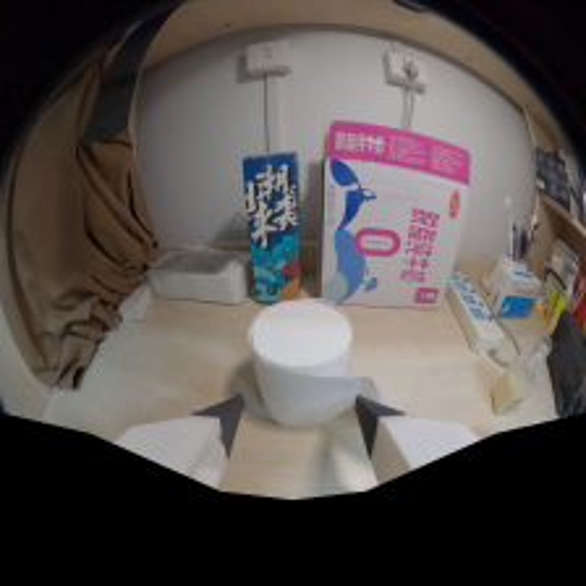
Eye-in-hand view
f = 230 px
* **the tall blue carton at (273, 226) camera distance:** 30 centimeters
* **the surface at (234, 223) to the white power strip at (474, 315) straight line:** 52 centimeters
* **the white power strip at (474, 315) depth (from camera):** 29 centimeters
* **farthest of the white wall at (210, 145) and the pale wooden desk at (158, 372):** the white wall
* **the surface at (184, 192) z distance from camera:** 46 centimeters
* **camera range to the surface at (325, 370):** 15 centimeters
